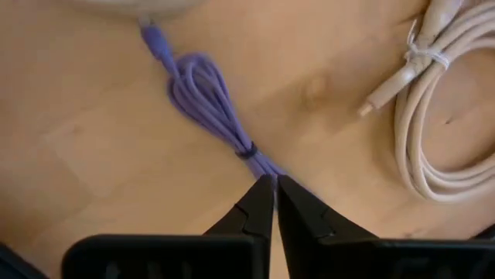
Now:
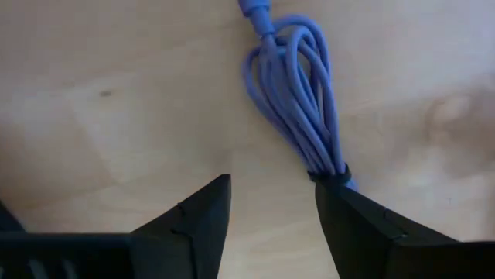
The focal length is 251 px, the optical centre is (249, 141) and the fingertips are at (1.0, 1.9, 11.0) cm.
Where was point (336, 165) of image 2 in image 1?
[243, 145]
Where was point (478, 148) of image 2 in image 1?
[340, 108]
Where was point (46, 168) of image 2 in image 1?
[39, 199]
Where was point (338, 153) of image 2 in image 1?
[242, 136]
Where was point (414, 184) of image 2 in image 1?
[308, 143]
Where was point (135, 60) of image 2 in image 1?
[94, 101]
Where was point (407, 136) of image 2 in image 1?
[293, 110]
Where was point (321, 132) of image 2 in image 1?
[226, 124]
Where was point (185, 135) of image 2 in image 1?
[141, 146]
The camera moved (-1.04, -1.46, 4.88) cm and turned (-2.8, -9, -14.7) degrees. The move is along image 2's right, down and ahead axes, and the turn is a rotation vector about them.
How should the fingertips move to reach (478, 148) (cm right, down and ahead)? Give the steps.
Match in image 1: (340, 108)
Lens distortion: small
With the camera's turn undone = (340, 108) rotated by (2.8, 9, 14.7) degrees = (396, 124)
Shift in x = 396 - 478 = -82 px
Pixels from centre = 396 - 249 = 147 px
Depth = (focal length × move right - pixels from centre × move ahead) / shift = (251 × (-1.04) - 147 × 4.88) / (-82) = (-261.04 - 717.36) / (-82) = -978.4 / (-82) = 11.9 cm
Right of the camera = (x - centre x) × depth / focal length = (478 - 249) × 11.9 / 251 = 10.9 cm
Down from the camera = (y - centre y) × depth / focal length = (148 - 141) × 11.9 / 251 = 0.3 cm
Offset = (right, down, depth) - fingertips = (10.9, 0.3, 11.9) - (1.0, 1.9, 11.0) = (9.9, -1.6, 0.9) cm
Between the fingers? no
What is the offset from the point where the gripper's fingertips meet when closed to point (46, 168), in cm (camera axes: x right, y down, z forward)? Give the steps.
Match in image 1: (39, 199)
Lens distortion: small
With the camera's turn undone = (39, 199) rotated by (2.8, 9, 14.7) degrees = (94, 137)
Shift in x = 94 - 46 = 48 px
Pixels from centre = 94 - 249 = -155 px
Depth = (focal length × move right - pixels from centre × move ahead) / shift = (251 × (-1.04) - (-155) × 4.88) / 48 = (-261.04 - (-756.4)) / 48 = 495.36 / 48 = 10.3 cm
Right of the camera ≈ -8.5 cm
Down from the camera ≈ 1.1 cm
Offset = (right, down, depth) - fingertips = (-8.5, 1.1, 10.3) - (1.0, 1.9, 11.0) = (-9.5, -0.8, -0.7) cm
Between the fingers? no
